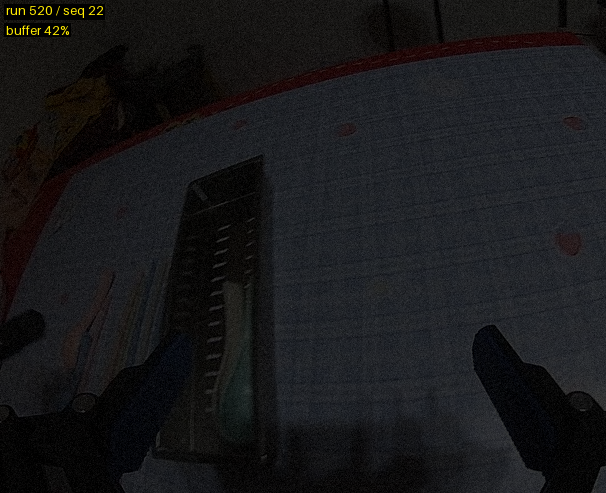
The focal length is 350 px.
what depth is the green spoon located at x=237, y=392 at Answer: 23.9 cm.
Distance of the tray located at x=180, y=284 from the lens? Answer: Roughly 31.0 cm from the viewpoint.
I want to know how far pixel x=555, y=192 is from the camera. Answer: Its depth is about 24.5 cm.
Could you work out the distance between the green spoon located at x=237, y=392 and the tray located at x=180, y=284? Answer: ~12.0 cm
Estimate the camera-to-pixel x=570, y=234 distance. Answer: Its depth is about 22.0 cm.
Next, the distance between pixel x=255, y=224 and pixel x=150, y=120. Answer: I'd say 101.4 cm.
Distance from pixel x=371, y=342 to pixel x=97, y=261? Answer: Roughly 40.2 cm.
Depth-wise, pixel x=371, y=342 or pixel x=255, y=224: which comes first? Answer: Should be pixel x=371, y=342.
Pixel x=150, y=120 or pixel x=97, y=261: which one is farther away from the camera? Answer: My answer is pixel x=150, y=120.
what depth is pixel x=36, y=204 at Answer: About 72.6 cm.
